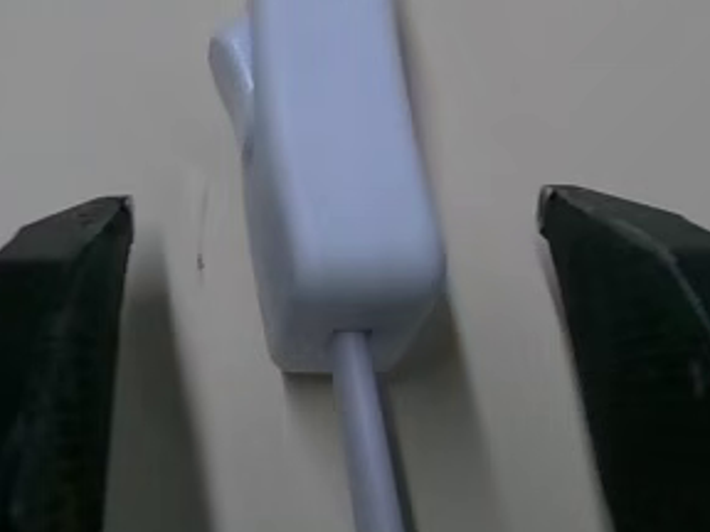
> Let me know the depth of the spot at x=274, y=220. Give it in centimeters.
9 centimeters
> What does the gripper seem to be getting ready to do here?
It seems to be lining up its open fingers around a white, box-shaped device, perhaps to grasp it.
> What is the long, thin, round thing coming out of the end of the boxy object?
A pale cable
> The spot at x=163, y=43 farther than the spot at x=3, y=382 by, in centimeters?
6 centimeters
> What's nearer the camera in this picture, the spot at x=494, y=259 or the spot at x=284, y=112?
the spot at x=284, y=112
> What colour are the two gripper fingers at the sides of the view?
The gripper fingers are black or very dark.
> distance from camera to the switch at x=329, y=97, in centimeters?
9 centimeters
